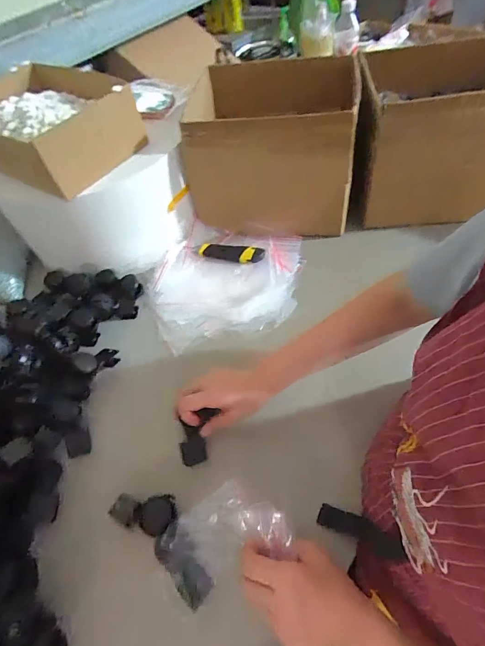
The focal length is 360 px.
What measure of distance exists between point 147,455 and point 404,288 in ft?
1.396

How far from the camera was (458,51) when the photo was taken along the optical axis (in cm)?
70.9

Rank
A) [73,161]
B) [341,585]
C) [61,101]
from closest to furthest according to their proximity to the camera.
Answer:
1. [341,585]
2. [73,161]
3. [61,101]

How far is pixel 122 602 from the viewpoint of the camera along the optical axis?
16.72 inches

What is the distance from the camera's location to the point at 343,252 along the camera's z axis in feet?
2.389

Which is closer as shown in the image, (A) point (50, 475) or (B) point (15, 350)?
(A) point (50, 475)

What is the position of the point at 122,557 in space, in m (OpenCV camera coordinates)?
(-0.151, 0.297, 0.452)

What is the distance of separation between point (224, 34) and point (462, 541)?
1678 millimetres

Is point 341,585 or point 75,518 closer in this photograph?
point 341,585

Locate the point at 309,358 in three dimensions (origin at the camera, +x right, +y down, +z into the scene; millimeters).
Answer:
(93, 50, 499)

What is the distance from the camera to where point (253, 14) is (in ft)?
4.613

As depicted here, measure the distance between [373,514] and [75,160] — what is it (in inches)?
26.51

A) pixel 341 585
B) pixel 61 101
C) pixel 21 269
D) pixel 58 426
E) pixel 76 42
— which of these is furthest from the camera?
pixel 76 42

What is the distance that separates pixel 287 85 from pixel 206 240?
1.169 ft

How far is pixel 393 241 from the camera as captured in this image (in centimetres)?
72.2

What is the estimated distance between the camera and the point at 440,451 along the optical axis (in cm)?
24.3

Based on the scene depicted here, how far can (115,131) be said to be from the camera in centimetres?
65.2

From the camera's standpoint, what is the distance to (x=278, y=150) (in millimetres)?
644

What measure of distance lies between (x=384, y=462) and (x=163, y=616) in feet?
1.036

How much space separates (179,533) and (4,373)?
36.2cm

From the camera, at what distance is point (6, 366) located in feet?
1.845

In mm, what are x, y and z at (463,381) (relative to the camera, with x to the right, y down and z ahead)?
(152, 40, 243)

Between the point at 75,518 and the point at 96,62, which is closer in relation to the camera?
the point at 75,518
